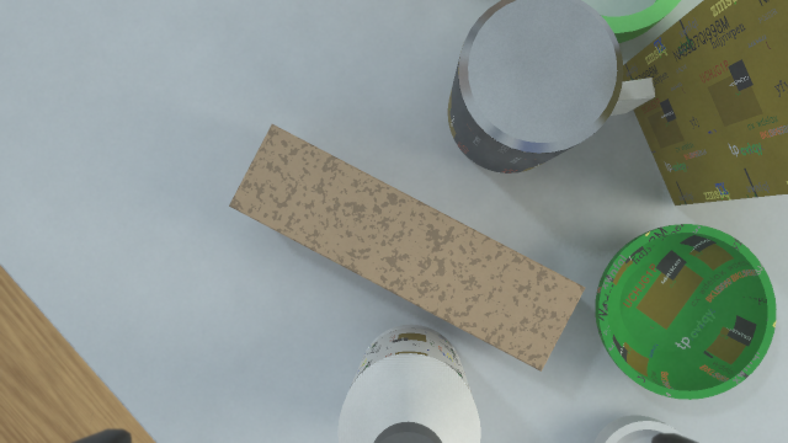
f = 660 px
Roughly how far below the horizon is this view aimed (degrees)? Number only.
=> 88
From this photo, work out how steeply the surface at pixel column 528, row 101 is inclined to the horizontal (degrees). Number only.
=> 0
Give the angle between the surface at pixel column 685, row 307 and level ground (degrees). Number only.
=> 0
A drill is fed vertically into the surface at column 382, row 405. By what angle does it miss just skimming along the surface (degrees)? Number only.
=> 30
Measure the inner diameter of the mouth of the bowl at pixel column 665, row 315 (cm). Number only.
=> 9
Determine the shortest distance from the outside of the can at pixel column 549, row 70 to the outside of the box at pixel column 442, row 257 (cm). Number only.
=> 4
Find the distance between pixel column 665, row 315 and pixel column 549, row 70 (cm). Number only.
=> 18
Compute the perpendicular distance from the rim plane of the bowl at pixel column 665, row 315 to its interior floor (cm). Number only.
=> 3
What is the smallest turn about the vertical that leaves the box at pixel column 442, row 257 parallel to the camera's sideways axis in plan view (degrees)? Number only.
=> 28
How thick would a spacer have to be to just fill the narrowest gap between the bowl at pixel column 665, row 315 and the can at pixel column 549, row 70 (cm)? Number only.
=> 6
